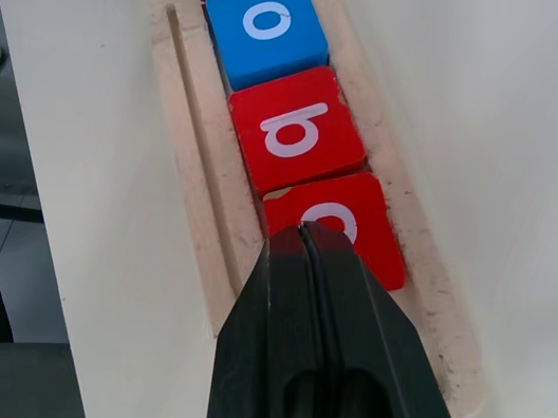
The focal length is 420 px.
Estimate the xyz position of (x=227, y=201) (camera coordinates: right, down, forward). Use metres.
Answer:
(-0.014, -0.002, 0.118)

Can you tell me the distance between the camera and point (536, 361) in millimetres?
106

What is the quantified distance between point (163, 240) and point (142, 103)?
0.163 feet

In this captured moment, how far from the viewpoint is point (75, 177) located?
0.142 m

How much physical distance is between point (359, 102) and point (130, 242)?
0.083 metres

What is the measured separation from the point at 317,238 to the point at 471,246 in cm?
5.5

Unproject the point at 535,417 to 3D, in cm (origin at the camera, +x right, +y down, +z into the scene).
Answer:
(6.4, 5.2, 10.3)

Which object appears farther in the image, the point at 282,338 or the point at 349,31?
the point at 349,31

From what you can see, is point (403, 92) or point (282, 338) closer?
point (282, 338)

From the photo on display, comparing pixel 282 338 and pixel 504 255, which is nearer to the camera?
pixel 282 338

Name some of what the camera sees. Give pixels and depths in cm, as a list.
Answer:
- wooden tray (438, 309): 10.7 cm

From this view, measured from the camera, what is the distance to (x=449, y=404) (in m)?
0.103

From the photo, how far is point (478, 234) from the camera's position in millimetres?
115

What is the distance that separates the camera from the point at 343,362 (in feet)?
0.185

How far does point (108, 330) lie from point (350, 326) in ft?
0.297

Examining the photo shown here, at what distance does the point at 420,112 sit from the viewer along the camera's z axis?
0.421ft

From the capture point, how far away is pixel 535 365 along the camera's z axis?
10.6cm

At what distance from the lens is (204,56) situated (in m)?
0.133
